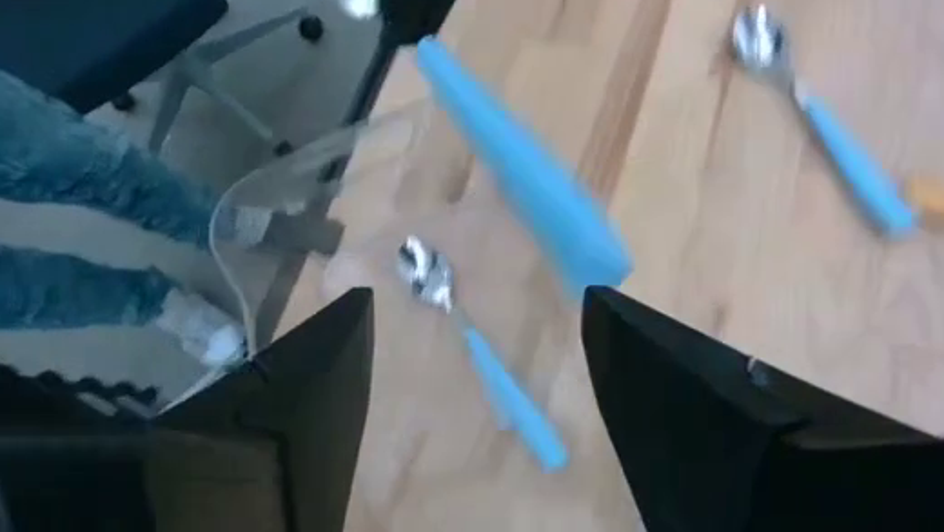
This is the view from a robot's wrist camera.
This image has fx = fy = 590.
- To centre the light-blue handle at pixel x=872, y=186 by extending the frame, which side should I extend, left or right?
Options: left | right
- right
- Which of the light-blue handle at pixel x=872, y=186 or the spoon at pixel x=757, y=31 leaves more empty space between itself and the top of the image?
Options: the light-blue handle | the spoon
- the light-blue handle
- If this photo were printed on thin paper and viewed from the front, which side would the spoon at pixel x=757, y=31 be on, right or left?
Options: right | left
- right
- If the robot kept only the right half of the image, would the light-blue handle at pixel x=872, y=186 still be visible?
Options: yes | no
- yes
- Which of the image's two halves, left or right, should you print if you want the spoon at pixel x=757, y=31 out of the print?
Options: right | left
- left
